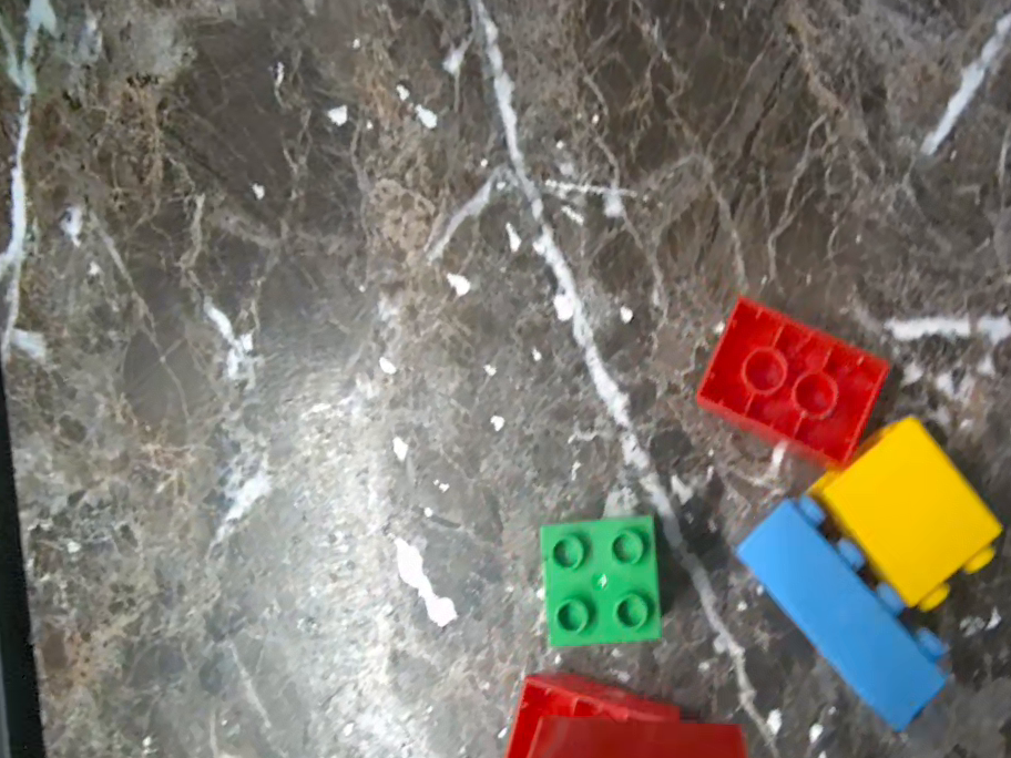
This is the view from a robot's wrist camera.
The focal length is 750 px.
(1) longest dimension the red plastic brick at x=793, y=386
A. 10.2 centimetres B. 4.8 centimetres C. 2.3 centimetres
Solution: B
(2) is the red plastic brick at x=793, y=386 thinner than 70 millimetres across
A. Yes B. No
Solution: A
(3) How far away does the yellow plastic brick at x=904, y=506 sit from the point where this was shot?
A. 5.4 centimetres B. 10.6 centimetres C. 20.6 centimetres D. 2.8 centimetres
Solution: C
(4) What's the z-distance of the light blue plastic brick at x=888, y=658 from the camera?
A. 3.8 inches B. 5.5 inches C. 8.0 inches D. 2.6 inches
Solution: C
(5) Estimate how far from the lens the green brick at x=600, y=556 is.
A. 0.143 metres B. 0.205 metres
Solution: B
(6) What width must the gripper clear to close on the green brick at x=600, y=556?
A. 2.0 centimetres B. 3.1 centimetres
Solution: B
